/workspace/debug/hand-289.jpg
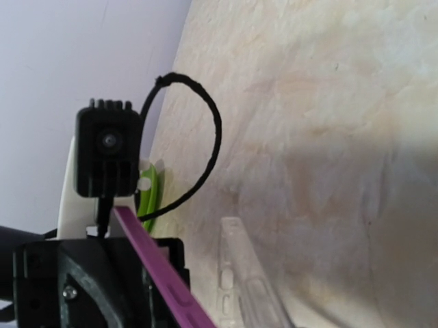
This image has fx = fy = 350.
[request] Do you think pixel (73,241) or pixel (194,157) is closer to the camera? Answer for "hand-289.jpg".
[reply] pixel (73,241)
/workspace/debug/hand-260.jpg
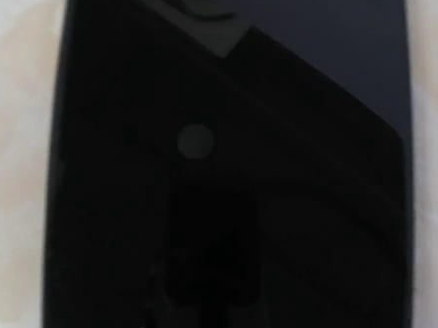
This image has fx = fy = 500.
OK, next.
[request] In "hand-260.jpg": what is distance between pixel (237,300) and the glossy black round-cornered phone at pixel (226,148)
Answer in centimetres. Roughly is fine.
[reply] 3
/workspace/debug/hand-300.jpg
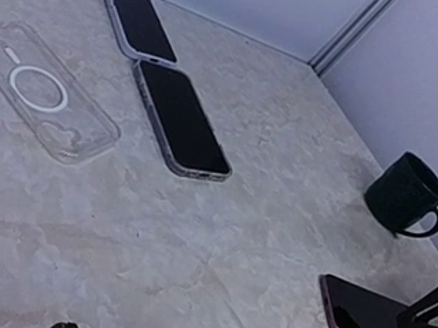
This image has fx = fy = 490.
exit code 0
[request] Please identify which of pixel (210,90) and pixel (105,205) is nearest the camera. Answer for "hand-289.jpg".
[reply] pixel (105,205)
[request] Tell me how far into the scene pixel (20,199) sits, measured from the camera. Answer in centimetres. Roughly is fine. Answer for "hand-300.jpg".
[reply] 31
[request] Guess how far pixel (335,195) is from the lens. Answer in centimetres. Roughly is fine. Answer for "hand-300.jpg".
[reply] 62
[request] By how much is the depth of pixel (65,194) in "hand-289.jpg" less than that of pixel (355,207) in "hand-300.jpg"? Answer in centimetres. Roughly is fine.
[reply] 43
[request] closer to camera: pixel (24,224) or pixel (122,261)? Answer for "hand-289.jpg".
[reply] pixel (122,261)
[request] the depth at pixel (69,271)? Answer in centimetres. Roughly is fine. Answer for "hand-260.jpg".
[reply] 9
